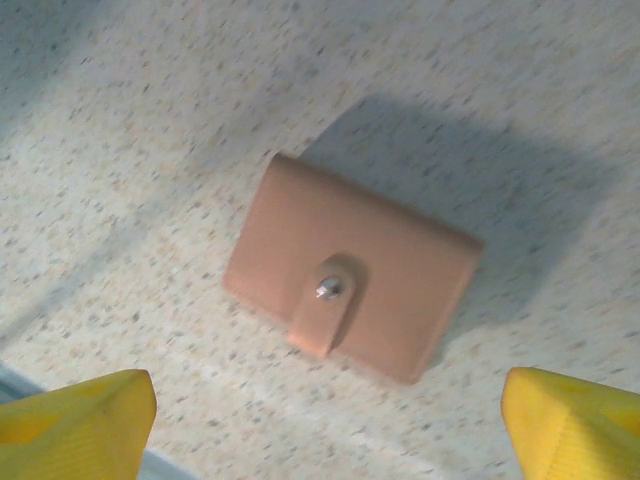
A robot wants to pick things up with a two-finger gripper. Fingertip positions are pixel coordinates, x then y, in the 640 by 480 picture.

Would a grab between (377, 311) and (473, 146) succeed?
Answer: No

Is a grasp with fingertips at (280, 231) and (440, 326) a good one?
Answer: No

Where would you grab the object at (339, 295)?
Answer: [[306, 353], [381, 186]]

